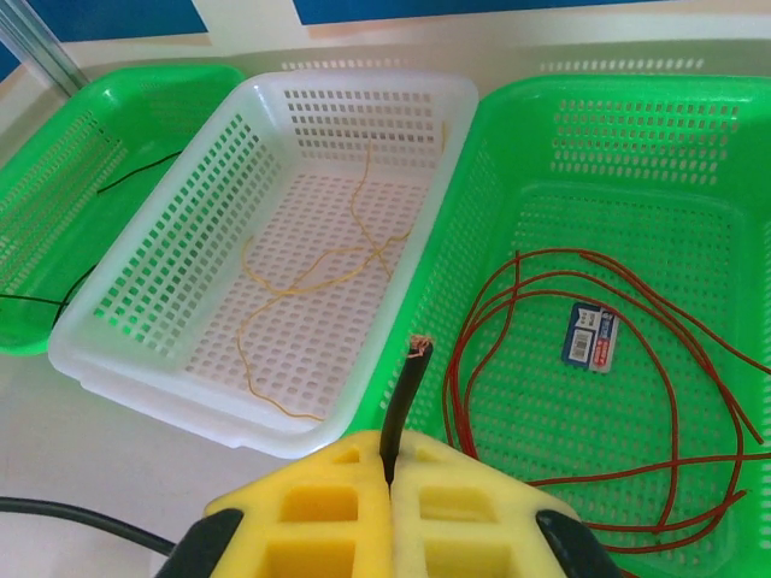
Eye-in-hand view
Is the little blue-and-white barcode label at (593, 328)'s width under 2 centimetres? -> No.
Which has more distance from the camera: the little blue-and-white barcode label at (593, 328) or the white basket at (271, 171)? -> The white basket.
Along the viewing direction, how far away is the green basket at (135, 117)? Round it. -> 63 centimetres.
